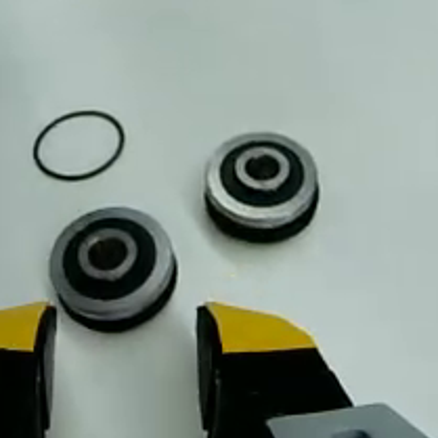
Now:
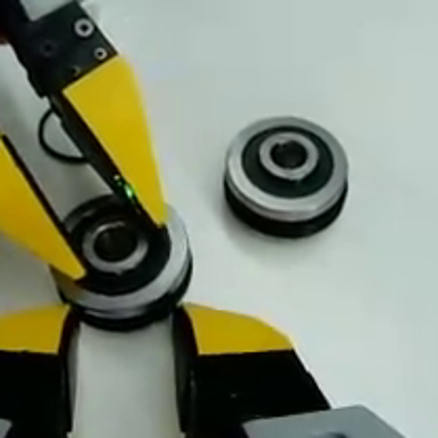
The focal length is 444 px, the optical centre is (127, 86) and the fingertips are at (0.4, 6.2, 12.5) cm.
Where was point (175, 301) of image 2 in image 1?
[164, 304]
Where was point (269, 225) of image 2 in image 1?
[245, 232]
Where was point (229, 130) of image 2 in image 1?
[208, 145]
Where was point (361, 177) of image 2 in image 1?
[335, 182]
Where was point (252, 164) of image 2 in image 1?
[229, 177]
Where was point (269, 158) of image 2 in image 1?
[244, 171]
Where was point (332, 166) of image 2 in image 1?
[303, 177]
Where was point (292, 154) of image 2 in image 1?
[265, 166]
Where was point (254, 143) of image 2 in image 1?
[231, 158]
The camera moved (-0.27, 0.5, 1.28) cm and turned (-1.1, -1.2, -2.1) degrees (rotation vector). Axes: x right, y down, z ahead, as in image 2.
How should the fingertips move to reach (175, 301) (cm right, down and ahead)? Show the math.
In image 1: (164, 304)
Lens distortion: too large to triangulate
Depth ≈ 11.7 cm
Right of the camera ≈ 1.4 cm
Down from the camera ≈ 6.2 cm
From the fingertips = (right, down, depth) − fingertips = (1.4, 6.2, 11.7) − (0.4, 6.2, 12.5) = (1.0, 0.0, -0.8) cm
Between the fingers? yes
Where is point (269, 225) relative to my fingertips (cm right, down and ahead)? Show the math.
In image 1: (245, 232)
Lens distortion: too large to triangulate
Depth ≈ 13.1 cm
Right of the camera ≈ 4.5 cm
Down from the camera ≈ 4.4 cm
From the fingertips = (right, down, depth) − fingertips = (4.5, 4.4, 13.1) − (0.4, 6.2, 12.5) = (4.1, -1.8, 0.6) cm
Between the fingers? maybe
